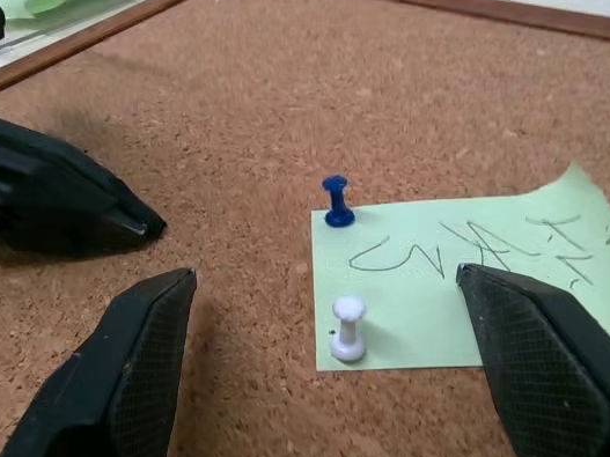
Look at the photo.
Question: Is the blue pushpin seen at column 337, row 203 less than 29 centimetres away from where the picture was taken?
Answer: yes

Question: Is the spot at pixel column 276, row 120 less than 8 centimetres away from where the picture was taken?
Answer: no

Question: Is the white pushpin seen at column 348, row 329 less than 23 centimetres away from where the picture was taken?
Answer: yes

Question: Is the spot at pixel column 539, row 182 less than 18 centimetres away from where the picture was taken?
Answer: yes

